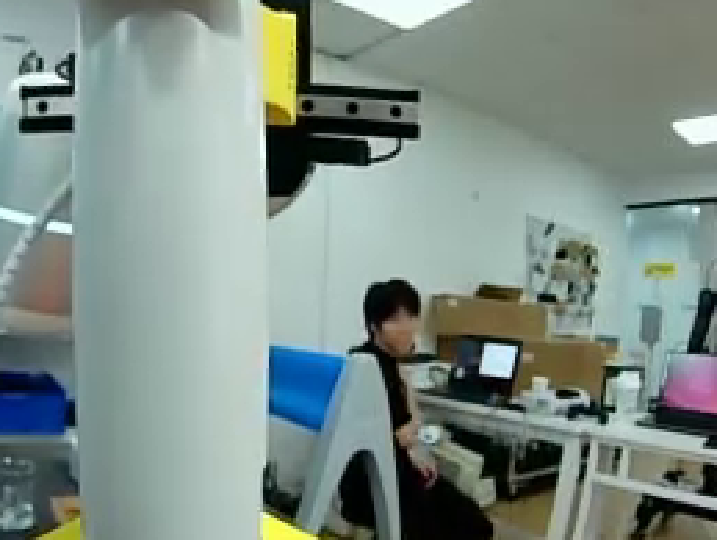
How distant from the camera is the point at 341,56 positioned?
3.53m

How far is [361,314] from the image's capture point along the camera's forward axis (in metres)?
3.53

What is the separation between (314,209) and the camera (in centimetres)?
335.2

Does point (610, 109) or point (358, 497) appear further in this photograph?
point (610, 109)

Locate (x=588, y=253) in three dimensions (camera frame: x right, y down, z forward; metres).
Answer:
(2.213, -0.179, 5.263)

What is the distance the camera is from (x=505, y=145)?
4522mm

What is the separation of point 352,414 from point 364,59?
3.41 metres

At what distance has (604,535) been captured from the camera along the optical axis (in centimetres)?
261.1

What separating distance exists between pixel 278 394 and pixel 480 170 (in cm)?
396.4

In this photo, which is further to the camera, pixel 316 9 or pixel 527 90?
pixel 527 90

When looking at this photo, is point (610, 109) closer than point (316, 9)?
No

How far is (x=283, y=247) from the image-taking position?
10.523ft

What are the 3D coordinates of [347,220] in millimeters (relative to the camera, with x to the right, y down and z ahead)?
(-62, -296, 3496)

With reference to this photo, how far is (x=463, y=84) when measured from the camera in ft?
12.83

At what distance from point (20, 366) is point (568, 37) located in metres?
3.39

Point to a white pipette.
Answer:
(164, 350)

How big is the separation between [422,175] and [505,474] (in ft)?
6.46

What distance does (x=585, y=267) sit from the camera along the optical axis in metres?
5.22
